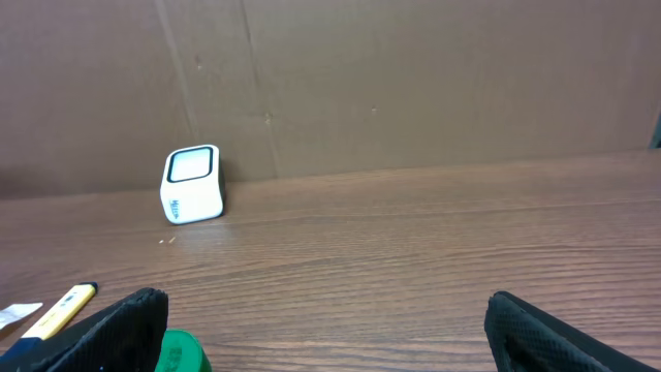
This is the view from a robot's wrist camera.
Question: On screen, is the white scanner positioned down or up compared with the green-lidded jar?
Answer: up

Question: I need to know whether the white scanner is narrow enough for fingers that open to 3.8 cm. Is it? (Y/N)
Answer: N.

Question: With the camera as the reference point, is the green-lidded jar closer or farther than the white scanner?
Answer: closer

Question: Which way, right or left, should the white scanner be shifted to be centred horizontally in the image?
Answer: right

